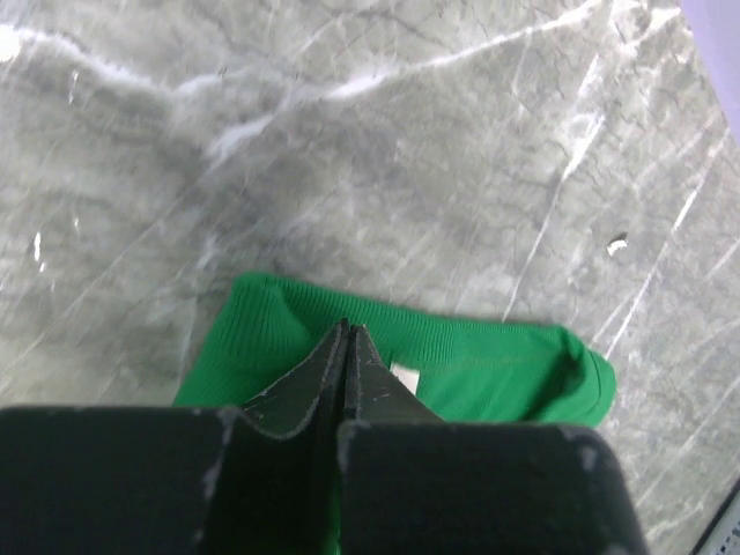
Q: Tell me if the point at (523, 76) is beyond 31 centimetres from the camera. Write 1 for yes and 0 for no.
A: 0
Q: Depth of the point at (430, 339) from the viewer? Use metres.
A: 0.181 metres from the camera.
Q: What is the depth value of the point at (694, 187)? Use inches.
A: Roughly 9.5 inches from the viewpoint.
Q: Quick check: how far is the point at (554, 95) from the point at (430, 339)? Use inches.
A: Just about 4.2 inches.
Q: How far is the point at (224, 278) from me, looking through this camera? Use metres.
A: Roughly 0.135 metres from the viewpoint.
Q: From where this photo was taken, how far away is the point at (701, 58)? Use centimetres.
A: 20.9 centimetres or so.
